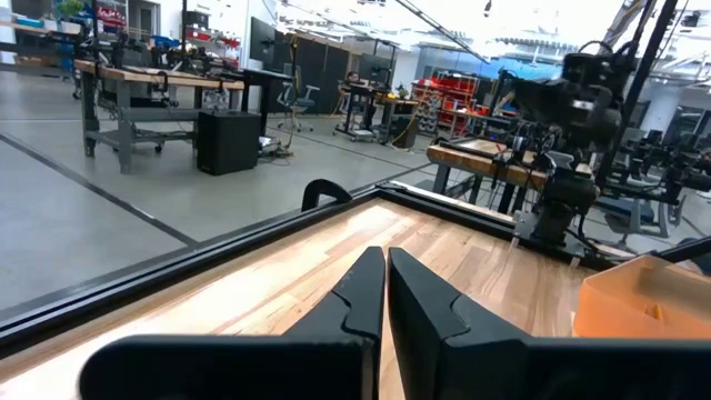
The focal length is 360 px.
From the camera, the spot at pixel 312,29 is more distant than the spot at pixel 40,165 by 2.52 m.
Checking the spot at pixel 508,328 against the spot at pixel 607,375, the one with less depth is the spot at pixel 607,375.
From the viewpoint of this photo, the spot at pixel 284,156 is 4.38 m away.
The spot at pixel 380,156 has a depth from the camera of 5.31 m.
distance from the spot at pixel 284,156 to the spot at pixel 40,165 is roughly 2.27 m
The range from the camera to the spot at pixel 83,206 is 2.34 m.
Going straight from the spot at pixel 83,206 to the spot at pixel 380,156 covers 3.72 m.
